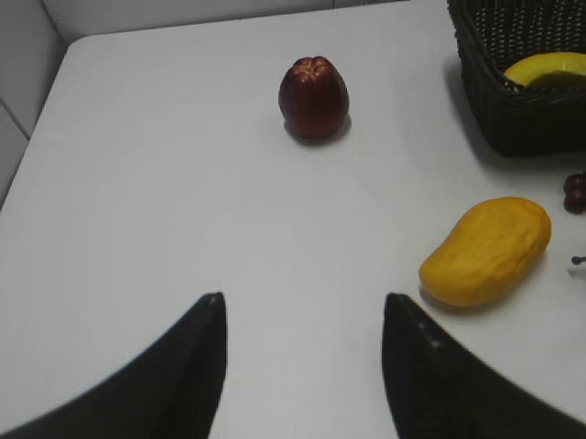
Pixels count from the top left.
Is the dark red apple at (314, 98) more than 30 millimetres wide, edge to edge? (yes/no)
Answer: Yes.
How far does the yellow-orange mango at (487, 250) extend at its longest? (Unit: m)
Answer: 0.110 metres.
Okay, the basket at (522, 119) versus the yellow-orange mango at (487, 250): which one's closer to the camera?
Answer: The yellow-orange mango.
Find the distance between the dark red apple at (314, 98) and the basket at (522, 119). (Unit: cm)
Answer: 19.1 centimetres.
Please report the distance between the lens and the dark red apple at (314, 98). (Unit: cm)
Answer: 44.8 centimetres.
